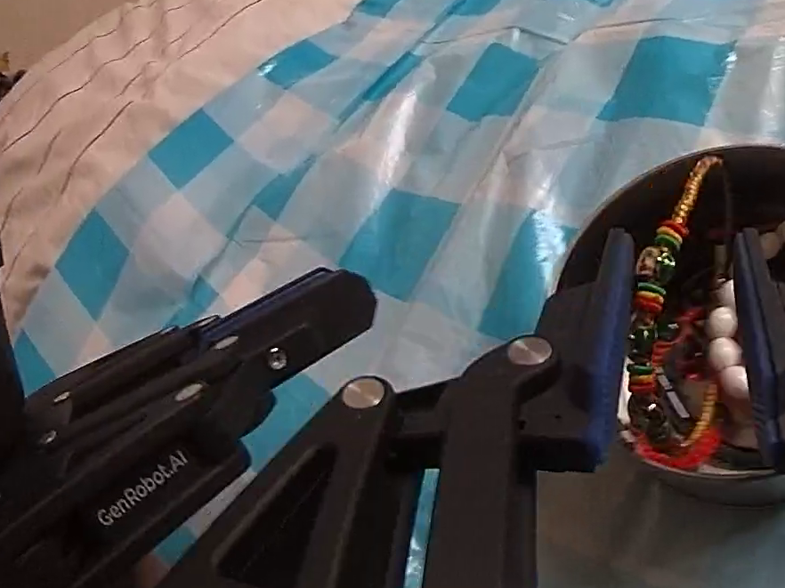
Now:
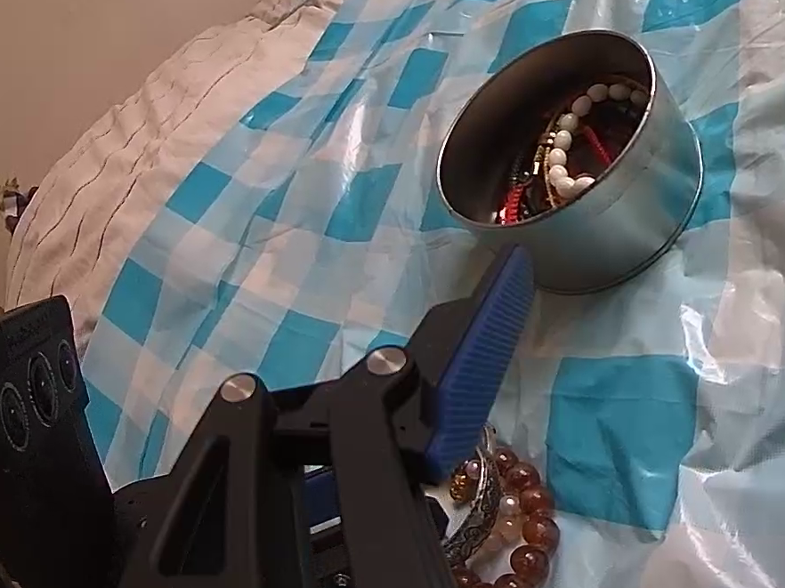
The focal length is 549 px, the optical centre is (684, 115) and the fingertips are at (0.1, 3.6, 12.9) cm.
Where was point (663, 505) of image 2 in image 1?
out of view
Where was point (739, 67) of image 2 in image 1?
out of view
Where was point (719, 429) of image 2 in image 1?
out of view
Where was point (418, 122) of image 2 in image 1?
[490, 158]
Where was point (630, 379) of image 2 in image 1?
out of view
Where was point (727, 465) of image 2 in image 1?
out of view
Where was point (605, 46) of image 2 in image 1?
out of view
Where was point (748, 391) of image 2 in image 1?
out of view
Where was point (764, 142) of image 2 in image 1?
out of view
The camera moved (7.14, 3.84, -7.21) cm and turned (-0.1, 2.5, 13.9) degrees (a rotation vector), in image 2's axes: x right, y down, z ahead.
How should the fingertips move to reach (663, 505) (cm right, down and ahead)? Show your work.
Match in image 1: out of view, so can't triangulate
Depth ≈ 12.4 cm
Right of the camera ≈ -0.6 cm
Down from the camera ≈ 10.8 cm
Offset = (right, down, depth) - fingertips = (-0.6, 10.8, 12.4) - (0.1, 3.6, 12.9) = (-0.7, 7.2, -0.5) cm
Between the fingers? no
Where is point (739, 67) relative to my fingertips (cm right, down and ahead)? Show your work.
Match in image 1: out of view, so can't triangulate
Depth ≈ 23.3 cm
Right of the camera = (x - centre x) * depth / focal length = (739 - 684) * 23.3 / 549 = 2.3 cm
Down from the camera = (y - centre y) * depth / focal length = (67 - 115) * 23.3 / 549 = -2.0 cm
Offset = (right, down, depth) - fingertips = (2.3, -2.0, 23.3) - (0.1, 3.6, 12.9) = (2.2, -5.6, 10.4) cm
Between the fingers? no
